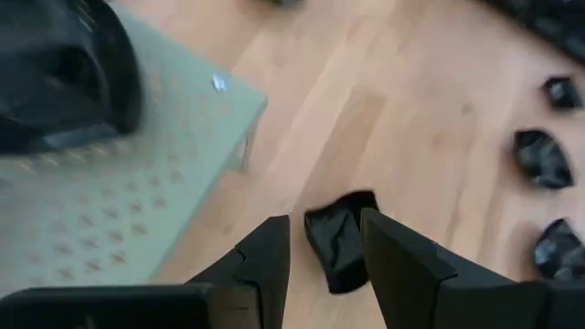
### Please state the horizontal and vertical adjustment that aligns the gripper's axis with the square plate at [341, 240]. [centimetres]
Right by 3.8 cm, down by 12.4 cm.

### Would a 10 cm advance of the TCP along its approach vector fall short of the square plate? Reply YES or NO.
YES.

